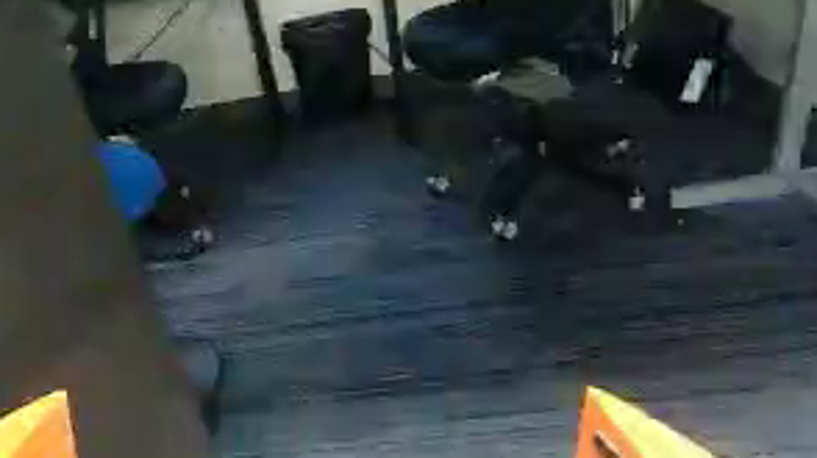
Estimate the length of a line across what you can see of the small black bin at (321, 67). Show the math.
True span ≈ 30.0 cm
Edge pixels: (296, 73), (367, 58)
Span in the image = √((367 - 296)² + (73 - 58)²) = 73 px
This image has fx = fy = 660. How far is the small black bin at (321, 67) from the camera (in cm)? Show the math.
Depth = focal length × true span / span in the image = 660 × 30.0 / 73 = 271.2 cm
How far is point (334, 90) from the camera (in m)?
2.785
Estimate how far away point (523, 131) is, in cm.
203.3
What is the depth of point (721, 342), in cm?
133.3
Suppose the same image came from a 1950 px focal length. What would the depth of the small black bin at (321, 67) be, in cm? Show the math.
Depth = focal length × true span / span in the image = 1950 × 30.0 / 73 = 801.4 cm
